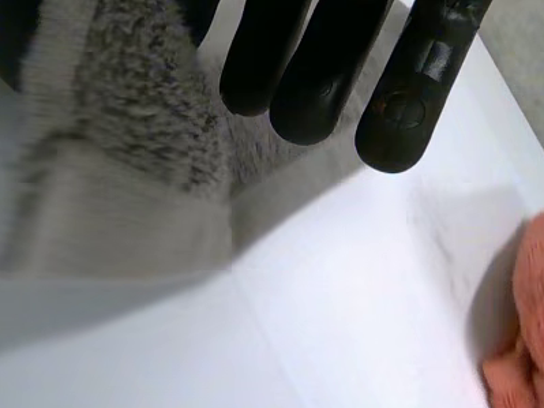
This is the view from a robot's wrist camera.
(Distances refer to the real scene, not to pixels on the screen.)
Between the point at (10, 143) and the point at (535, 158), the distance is 0.555 metres.
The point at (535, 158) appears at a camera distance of 0.573 metres.
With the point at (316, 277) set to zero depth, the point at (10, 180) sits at -0.081 metres.
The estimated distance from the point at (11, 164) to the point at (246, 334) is 0.089 metres.
